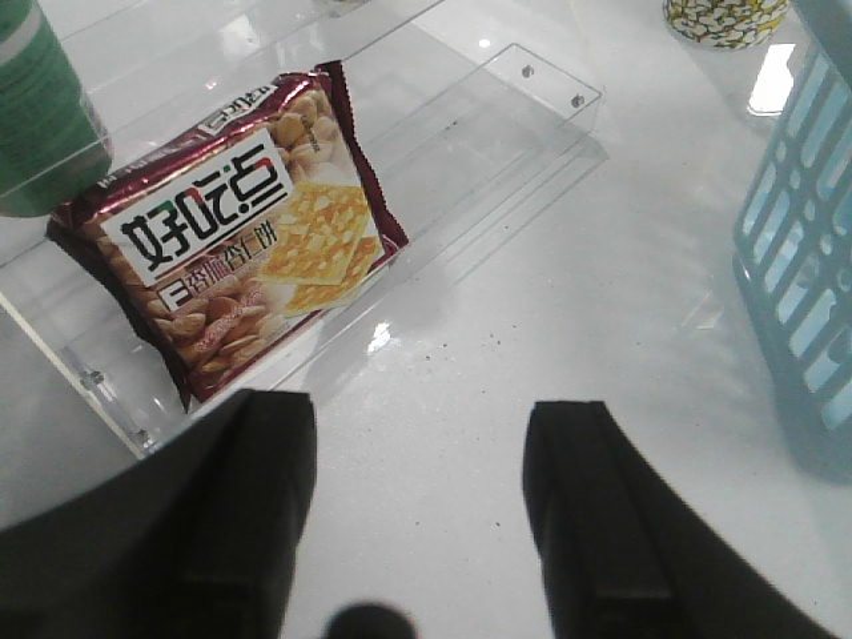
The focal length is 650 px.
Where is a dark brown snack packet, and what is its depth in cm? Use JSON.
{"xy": [249, 226], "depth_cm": 30.0}
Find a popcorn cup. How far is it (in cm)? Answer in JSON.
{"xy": [714, 23], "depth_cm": 48.6}
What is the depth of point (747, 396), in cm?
34.8
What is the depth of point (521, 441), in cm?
33.5
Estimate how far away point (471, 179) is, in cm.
43.6
